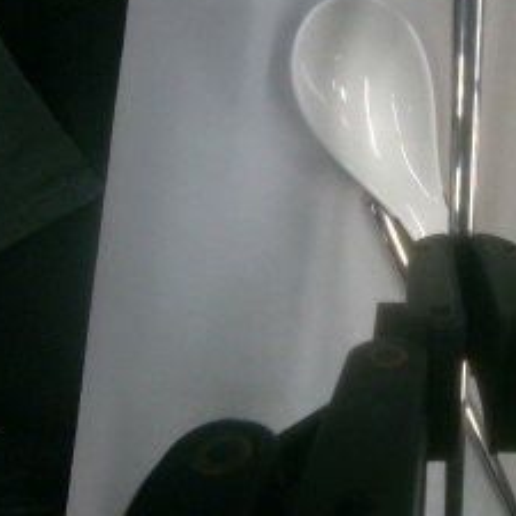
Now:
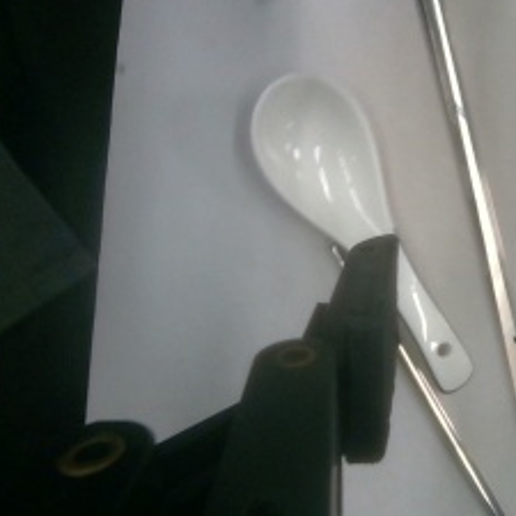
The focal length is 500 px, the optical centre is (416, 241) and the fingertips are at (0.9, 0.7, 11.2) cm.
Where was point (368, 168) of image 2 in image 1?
[423, 119]
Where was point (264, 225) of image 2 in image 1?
[297, 172]
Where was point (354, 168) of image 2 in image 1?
[407, 118]
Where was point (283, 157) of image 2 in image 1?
[325, 95]
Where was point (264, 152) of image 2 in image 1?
[304, 86]
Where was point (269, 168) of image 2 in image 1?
[308, 107]
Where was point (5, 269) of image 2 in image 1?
[2, 184]
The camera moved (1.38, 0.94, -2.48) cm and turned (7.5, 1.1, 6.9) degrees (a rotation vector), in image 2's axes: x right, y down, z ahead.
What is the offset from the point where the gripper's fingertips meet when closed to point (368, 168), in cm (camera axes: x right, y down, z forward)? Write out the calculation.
Match in image 1: (423, 119)
Lens distortion: small
Corrected for the turn = (423, 119) rotated by (-7.5, -1.1, -6.9) degrees = (403, 187)
Disparity in x = 403 - 368 = 35 px
Pixels from centre = 403 - 416 = -13 px
Depth = (focal length × move right - pixels from centre × move ahead) / disparity = (500 × 1.38 - (-13) × (-2.48)) / 35 = (690 - 32.24) / 35 = 657.76 / 35 = 18.8 cm
Right of the camera = (x - centre x) × depth / focal length = (368 - 416) × 18.8 / 500 = -1.8 cm
Down from the camera = (y - centre y) × depth / focal length = (168 - 241) × 18.8 / 500 = -2.7 cm
Offset = (right, down, depth) - fingertips = (-1.8, -2.7, 18.8) - (0.9, 0.7, 11.2) = (-2.7, -3.4, 7.6) cm
Between the fingers? no
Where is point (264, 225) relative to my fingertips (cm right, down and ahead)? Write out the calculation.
Match in image 1: (297, 172)
Lens distortion: small
Corrected for the turn = (297, 172) rotated by (-7.5, -1.1, -6.9) degrees = (284, 253)
Disparity in y = 253 - 225 = 28 px
Pixels from centre = 253 - 241 = 12 px
Depth = (focal length × move down - pixels from centre × move ahead) / disparity = (500 × 0.94 - 12 × (-2.48)) / 28 = (470 - (-29.76)) / 28 = 499.76 / 28 = 17.8 cm
Right of the camera = (x - centre x) × depth / focal length = (264 - 416) × 17.8 / 500 = -5.4 cm
Down from the camera = (y - centre y) × depth / focal length = (225 - 241) × 17.8 / 500 = -0.6 cm
Offset = (right, down, depth) - fingertips = (-5.4, -0.6, 17.8) - (0.9, 0.7, 11.2) = (-6.3, -1.3, 6.6) cm
Between the fingers? no
